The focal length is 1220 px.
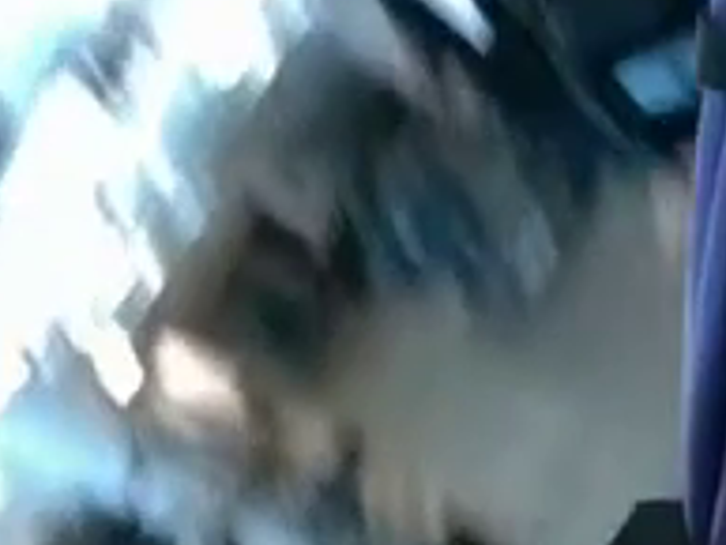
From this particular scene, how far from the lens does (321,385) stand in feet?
13.900

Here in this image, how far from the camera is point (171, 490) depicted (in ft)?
13.472

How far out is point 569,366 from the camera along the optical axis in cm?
408.9

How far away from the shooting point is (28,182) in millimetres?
3971

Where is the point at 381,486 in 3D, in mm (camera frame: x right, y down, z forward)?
(70, 696, 4003)

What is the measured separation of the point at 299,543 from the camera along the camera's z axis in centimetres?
397.9

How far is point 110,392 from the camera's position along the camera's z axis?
4.179 m

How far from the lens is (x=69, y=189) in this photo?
3999 millimetres

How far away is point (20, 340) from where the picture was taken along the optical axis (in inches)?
159.43

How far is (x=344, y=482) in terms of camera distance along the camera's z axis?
400.4cm

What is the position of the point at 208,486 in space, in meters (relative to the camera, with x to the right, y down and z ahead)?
(-0.478, 0.701, 4.124)
